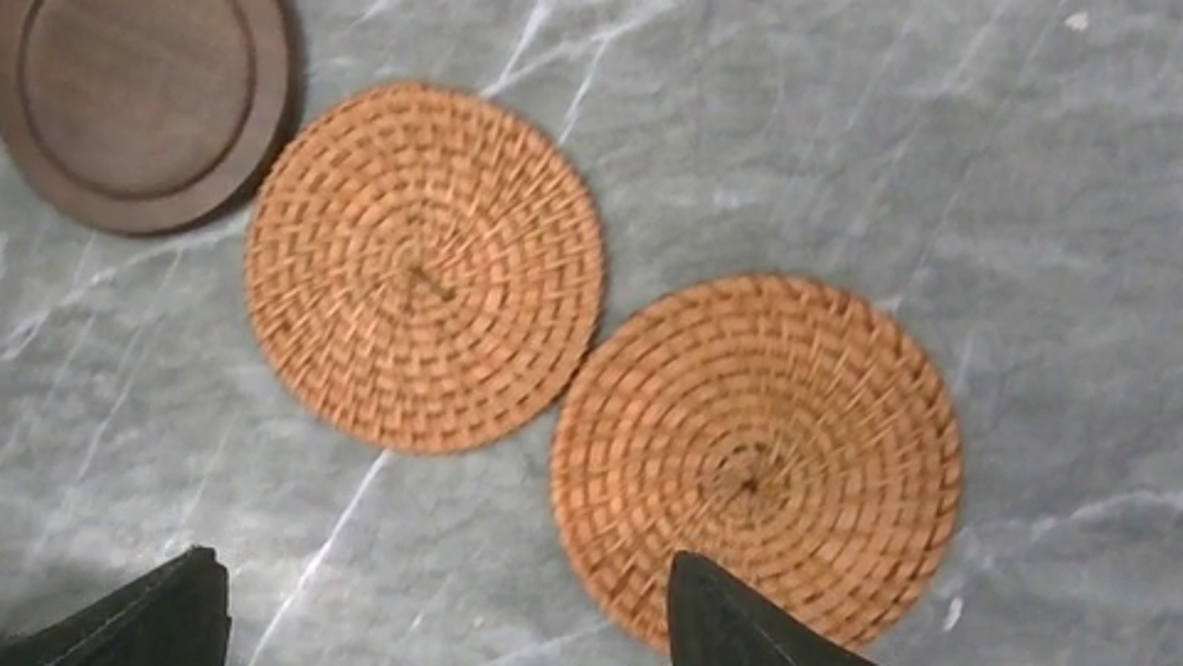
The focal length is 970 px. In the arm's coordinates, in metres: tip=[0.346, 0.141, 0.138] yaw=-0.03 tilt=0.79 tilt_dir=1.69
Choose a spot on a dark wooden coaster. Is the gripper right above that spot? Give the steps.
Dark wooden coaster: pixel (141, 70)
Spot straight below the gripper: (529, 477)
Error right in the image ≈ -0.106 m
Error up in the image ≈ 0.111 m
Image right, in the arm's axes = (cos(yaw), sin(yaw)) = (cos(-0.03), sin(-0.03)) = (1.000, -0.030)
Image up, in the arm's axes = (-sin(yaw), cos(yaw)) = (0.030, 1.000)
Move = error right × image right + error up × image up = -0.106 × (1.000, -0.030) + 0.111 × (0.030, 1.000) = (-0.103, 0.114) m
Target = tip + move = (0.346, 0.141) + (-0.103, 0.114) = (0.243, 0.255) m
Distance to move = √((-0.103)² + 0.114²) = 0.154 m
Lined up (within 0.02 m)? 0.154 ≥ 0.02, so no
